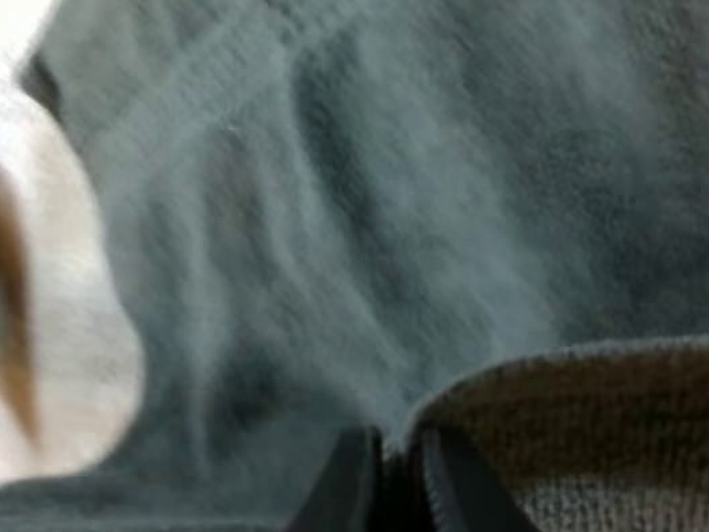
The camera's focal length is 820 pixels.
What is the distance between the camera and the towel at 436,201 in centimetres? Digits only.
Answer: 20.8
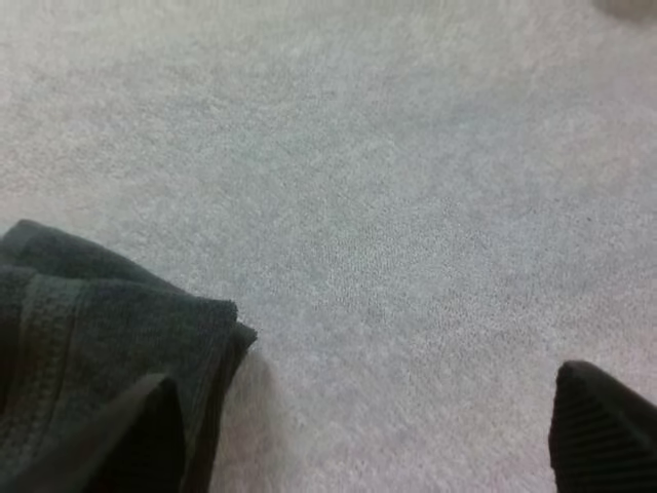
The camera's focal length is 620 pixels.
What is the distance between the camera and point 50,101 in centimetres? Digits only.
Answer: 43.3
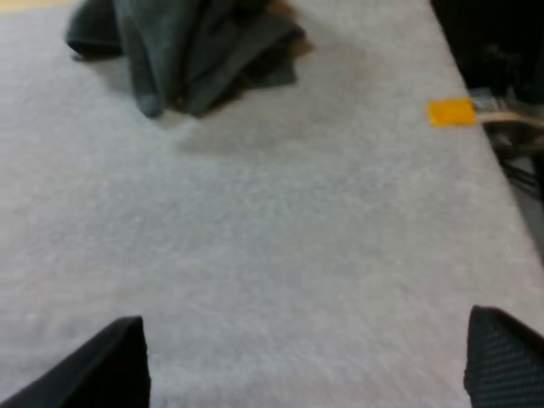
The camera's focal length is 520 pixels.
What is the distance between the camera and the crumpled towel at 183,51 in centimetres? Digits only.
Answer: 43.9
